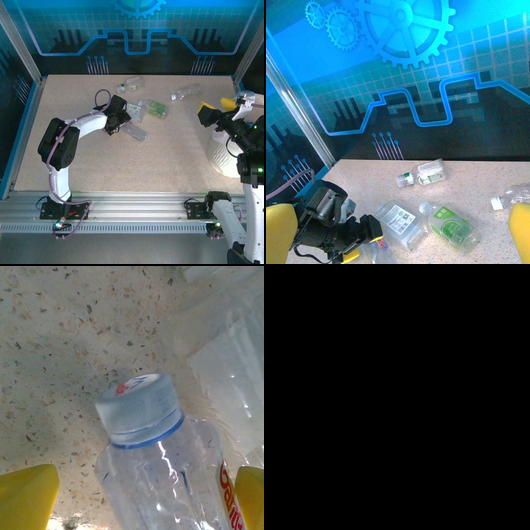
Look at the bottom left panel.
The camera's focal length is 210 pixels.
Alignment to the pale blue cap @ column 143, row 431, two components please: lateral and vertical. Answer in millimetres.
left 1, up 28
